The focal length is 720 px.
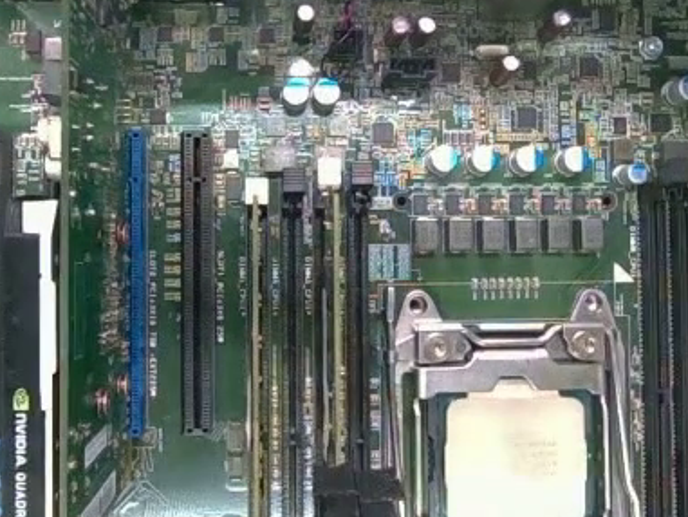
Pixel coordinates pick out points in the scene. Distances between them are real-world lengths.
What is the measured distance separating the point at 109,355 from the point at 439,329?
98mm

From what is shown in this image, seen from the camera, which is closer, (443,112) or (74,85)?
(74,85)

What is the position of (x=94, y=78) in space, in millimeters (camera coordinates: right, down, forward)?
(-59, -42, 163)

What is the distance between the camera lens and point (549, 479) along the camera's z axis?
0.222 metres

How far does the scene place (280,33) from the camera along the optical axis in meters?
0.222

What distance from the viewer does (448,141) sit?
226 millimetres

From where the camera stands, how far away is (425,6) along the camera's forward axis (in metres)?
0.224

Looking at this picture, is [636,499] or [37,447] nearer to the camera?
[37,447]

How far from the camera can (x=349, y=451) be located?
22.0 cm

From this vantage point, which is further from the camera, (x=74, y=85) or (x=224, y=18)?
(x=224, y=18)

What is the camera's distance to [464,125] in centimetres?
22.7

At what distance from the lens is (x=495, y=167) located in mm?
227

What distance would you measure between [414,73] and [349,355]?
0.088 meters

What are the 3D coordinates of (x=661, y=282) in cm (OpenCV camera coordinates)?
(10.0, 0.7, 22.9)

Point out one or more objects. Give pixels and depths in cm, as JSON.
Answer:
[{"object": "processor socket", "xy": [513, 454], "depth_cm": 22.1}]

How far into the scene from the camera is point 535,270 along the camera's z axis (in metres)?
0.229

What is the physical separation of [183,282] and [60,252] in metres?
0.071

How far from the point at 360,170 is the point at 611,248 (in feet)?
0.287
